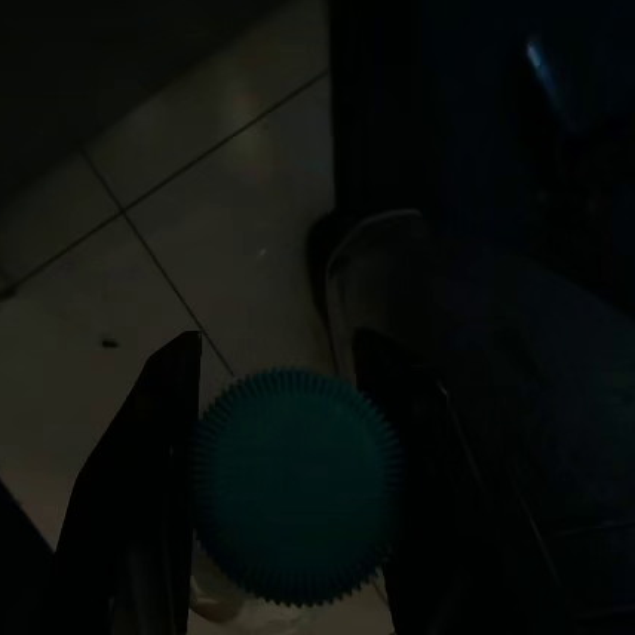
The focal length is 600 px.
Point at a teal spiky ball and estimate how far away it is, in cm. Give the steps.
Location: (297, 457)
Opposite edges: (295, 371), (295, 604)
Size in pixels = 604 - 371 = 233 px
Real size ≈ 2.9 cm
Distance = focal length × real size / size in pixels = 600 × 2.9 / 233 = 7.5 cm
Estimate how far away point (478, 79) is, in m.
0.574
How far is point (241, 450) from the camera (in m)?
0.079
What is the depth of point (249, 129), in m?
0.610
